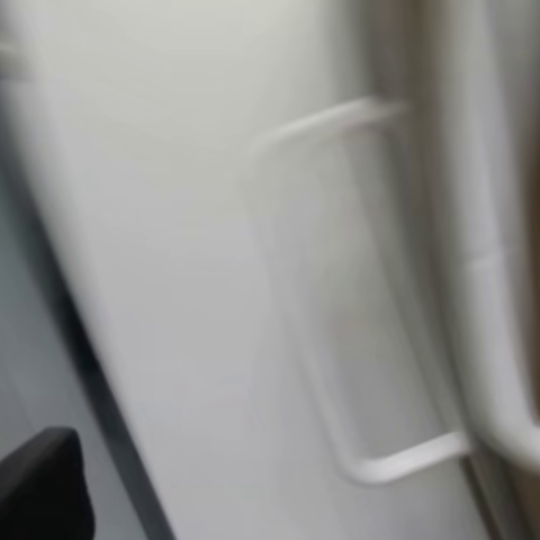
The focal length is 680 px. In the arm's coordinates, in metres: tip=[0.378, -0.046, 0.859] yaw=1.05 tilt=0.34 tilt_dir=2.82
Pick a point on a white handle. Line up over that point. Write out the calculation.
White handle: pixel (311, 132)
Where the gripper would land: (336, 333)
Offset right in the picture ≈ -0.009 m
Offset up in the picture ≈ 0.071 m
Picture right, in the arm's axes = (cos(yaw), sin(yaw)) = (cos(1.05), sin(1.05)) = (0.498, 0.867)
Picture up, in the arm's axes = (-sin(yaw), cos(yaw)) = (-0.867, 0.498)
Move = offset right × picture right + offset up × picture up = -0.009 × (0.498, 0.867) + 0.071 × (-0.867, 0.498) = (-0.066, 0.028) m
New position = tip + move = (0.378, -0.046) + (-0.066, 0.028) = (0.312, -0.018) m
Length of the move = √((-0.066)² + 0.028²) = 0.072 m
Lined up before moving (within 0.02 m)? 0.072 ≥ 0.02, so no
